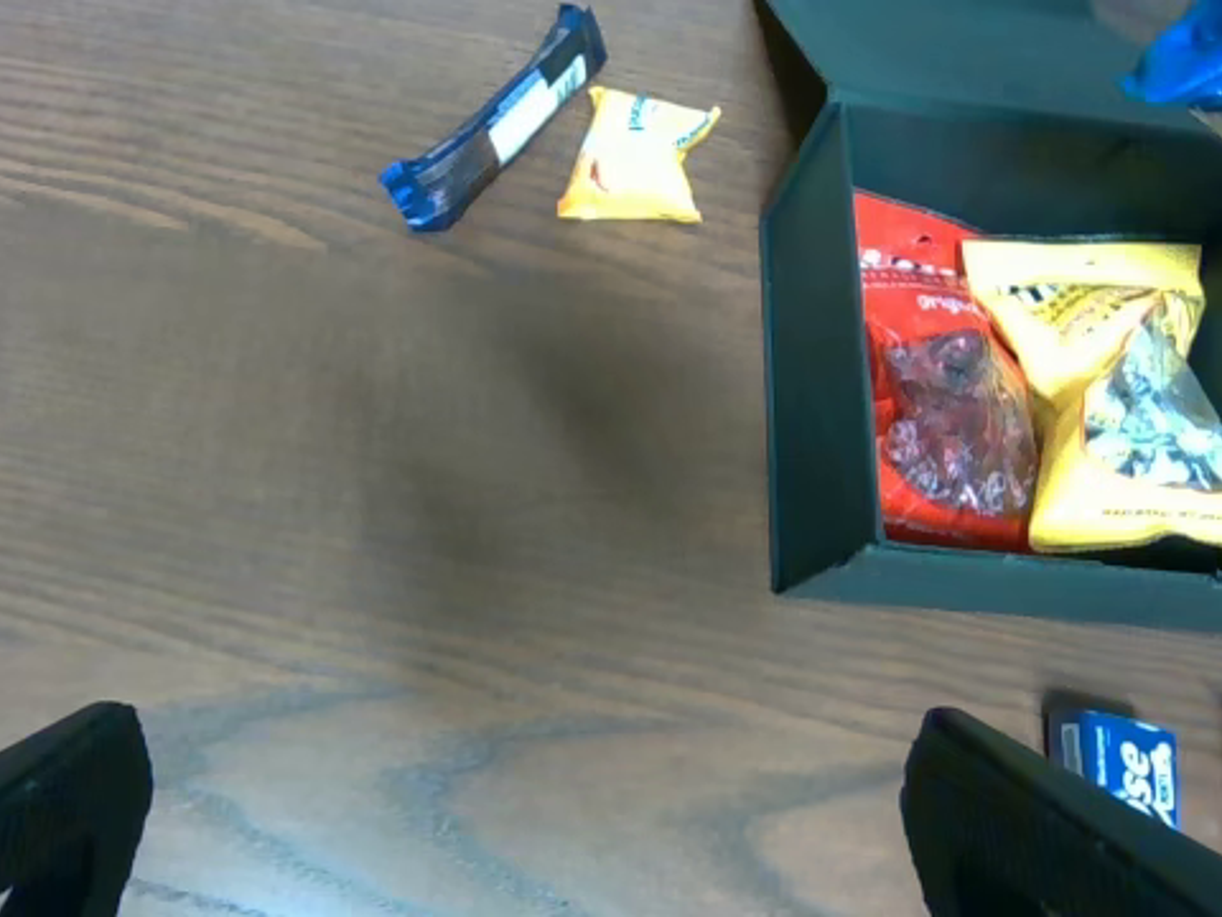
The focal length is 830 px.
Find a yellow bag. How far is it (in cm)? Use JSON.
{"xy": [630, 187], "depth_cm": 36.4}
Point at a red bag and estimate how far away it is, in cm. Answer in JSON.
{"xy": [958, 459], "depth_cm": 31.2}
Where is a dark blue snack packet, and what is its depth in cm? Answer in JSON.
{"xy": [431, 182], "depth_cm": 35.3}
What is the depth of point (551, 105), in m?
0.38
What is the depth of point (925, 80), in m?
0.34
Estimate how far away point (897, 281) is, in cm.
33.8
